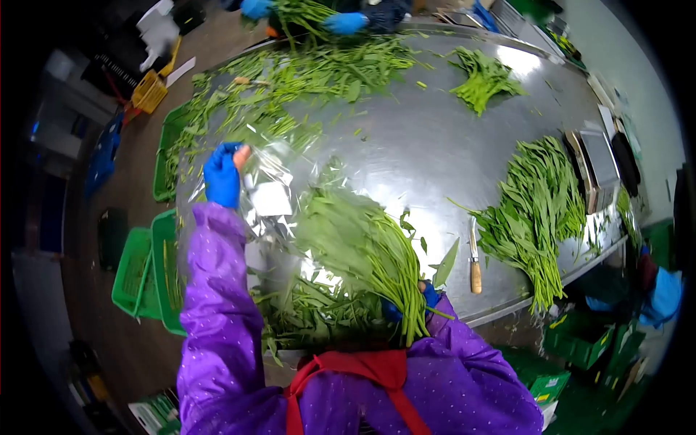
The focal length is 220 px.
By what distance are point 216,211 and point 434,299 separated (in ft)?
1.34

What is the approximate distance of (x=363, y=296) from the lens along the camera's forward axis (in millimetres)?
510

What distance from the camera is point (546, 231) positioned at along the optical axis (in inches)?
17.35

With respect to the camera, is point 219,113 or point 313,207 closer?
point 313,207

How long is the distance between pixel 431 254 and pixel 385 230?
9.43 inches

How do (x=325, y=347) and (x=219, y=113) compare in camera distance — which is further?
(x=219, y=113)

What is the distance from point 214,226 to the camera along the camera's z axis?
28.2cm

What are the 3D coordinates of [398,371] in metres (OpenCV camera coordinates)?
(0.069, 0.220, 0.262)

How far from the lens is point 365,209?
1.160ft

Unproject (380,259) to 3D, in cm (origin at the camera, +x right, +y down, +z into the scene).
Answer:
(5.0, 6.6, 36.7)

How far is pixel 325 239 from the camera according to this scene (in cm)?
36.4

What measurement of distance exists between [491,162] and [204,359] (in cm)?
78.4

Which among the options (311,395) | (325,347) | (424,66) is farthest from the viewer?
(424,66)

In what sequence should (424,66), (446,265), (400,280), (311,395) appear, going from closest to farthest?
(311,395), (400,280), (446,265), (424,66)

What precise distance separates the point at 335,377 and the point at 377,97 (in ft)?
2.25

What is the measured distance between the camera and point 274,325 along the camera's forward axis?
49.9 centimetres

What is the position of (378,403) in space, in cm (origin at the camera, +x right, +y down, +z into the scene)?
(3.2, 21.3, 19.2)

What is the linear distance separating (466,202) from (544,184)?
0.28m

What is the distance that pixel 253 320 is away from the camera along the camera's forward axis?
320 millimetres

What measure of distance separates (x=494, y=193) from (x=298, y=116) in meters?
0.62

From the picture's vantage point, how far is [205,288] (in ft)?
0.87

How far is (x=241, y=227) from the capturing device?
0.32 meters

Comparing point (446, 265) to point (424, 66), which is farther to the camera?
point (424, 66)
